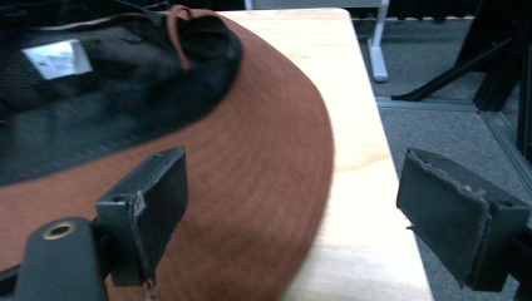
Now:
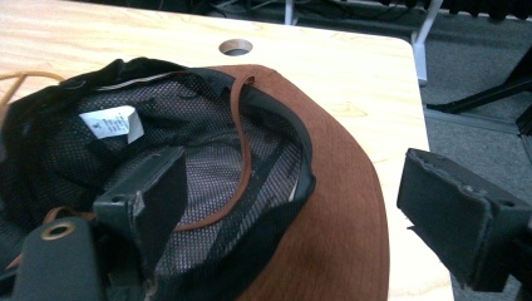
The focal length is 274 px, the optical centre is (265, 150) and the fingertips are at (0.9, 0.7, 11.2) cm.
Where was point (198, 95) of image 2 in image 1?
[145, 41]
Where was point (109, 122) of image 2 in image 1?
[55, 59]
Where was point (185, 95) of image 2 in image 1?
[130, 40]
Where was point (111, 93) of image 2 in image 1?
[54, 33]
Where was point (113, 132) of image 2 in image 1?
[61, 71]
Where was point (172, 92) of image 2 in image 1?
[117, 35]
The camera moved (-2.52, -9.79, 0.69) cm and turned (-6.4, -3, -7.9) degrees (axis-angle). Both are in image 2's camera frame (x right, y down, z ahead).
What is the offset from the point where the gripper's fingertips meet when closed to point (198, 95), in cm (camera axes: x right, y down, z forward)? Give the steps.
Match in image 1: (145, 41)
Lens distortion: small
With the camera's turn undone = (145, 41) rotated by (6.4, 3, 7.9) degrees = (174, -9)
Shift in y = -9 - 95 = -104 px
Pixels from centre = -9 - 150 = -159 px
Depth = (focal length * move down - pixels from centre * move ahead) / shift = (274 * (-9.79) - (-159) * 0.69) / (-104) = (-2682.46 - (-109.71)) / (-104) = -2572.75 / (-104) = 24.7 cm
Right of the camera = (x - centre x) * depth / focal length = (198 - 265) * 24.7 / 274 = -6.0 cm
Down from the camera = (y - centre y) * depth / focal length = (95 - 150) * 24.7 / 274 = -5.0 cm
From the fingertips = (right, down, depth) - fingertips = (-6.0, -5.0, 24.7) - (0.9, 0.7, 11.2) = (-6.9, -5.7, 13.5) cm
Is that point where the fingertips would close? no
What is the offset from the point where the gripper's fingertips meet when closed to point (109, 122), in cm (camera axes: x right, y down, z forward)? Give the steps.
Match in image 1: (55, 59)
Lens distortion: small
With the camera's turn undone = (55, 59) rotated by (6.4, 3, 7.9) degrees = (84, 0)
Shift in y = 0 - 122 = -122 px
Pixels from centre = 0 - 150 = -150 px
Depth = (focal length * move down - pixels from centre * move ahead) / shift = (274 * (-9.79) - (-150) * 0.69) / (-122) = (-2682.46 - (-103.5)) / (-122) = -2578.96 / (-122) = 21.1 cm
Right of the camera = (x - centre x) * depth / focal length = (109 - 265) * 21.1 / 274 = -12.0 cm
Down from the camera = (y - centre y) * depth / focal length = (122 - 150) * 21.1 / 274 = -2.2 cm
From the fingertips = (right, down, depth) - fingertips = (-12.0, -2.2, 21.1) - (0.9, 0.7, 11.2) = (-12.9, -2.9, 9.9) cm
Is that point where the fingertips would close? no
